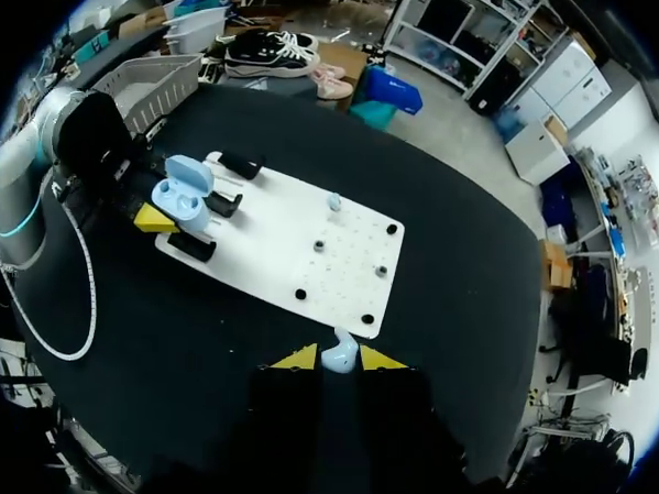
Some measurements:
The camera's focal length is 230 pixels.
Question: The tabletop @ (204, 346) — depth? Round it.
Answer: 22 cm

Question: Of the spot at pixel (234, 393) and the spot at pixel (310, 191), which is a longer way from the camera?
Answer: The spot at pixel (310, 191)

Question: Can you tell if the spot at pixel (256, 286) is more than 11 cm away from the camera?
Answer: Yep

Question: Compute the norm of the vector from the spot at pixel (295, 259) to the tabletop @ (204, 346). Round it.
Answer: 15 cm

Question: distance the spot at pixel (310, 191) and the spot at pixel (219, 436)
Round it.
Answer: 33 cm

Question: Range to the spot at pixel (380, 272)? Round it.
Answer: 27 cm

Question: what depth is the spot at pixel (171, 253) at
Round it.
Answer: 24 cm

